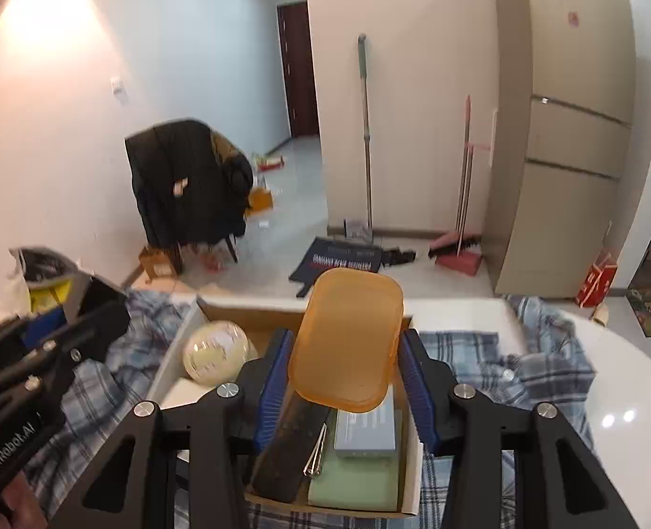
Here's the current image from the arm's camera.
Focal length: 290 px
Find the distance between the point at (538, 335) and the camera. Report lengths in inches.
roughly 10.1 inches

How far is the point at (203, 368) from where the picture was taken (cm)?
roughly 23.7 centimeters

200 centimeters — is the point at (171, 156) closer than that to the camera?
yes

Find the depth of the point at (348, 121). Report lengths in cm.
roughly 139.6 centimeters

